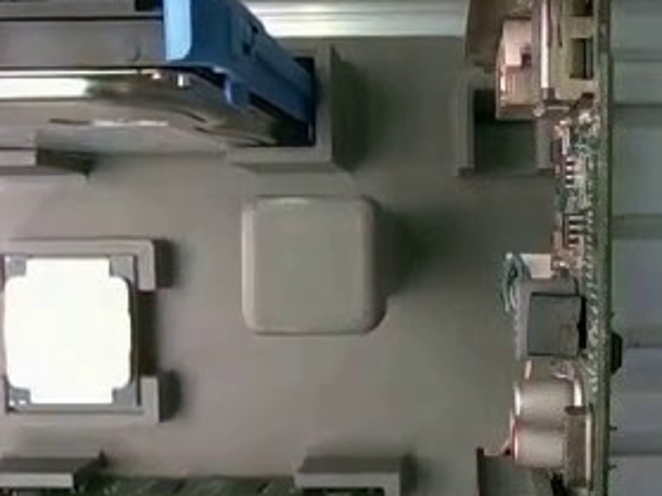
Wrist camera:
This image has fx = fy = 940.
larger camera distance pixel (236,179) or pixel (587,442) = pixel (236,179)
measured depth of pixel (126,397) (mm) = 336
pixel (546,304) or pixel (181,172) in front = pixel (546,304)
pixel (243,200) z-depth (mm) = 340
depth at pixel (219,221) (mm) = 342
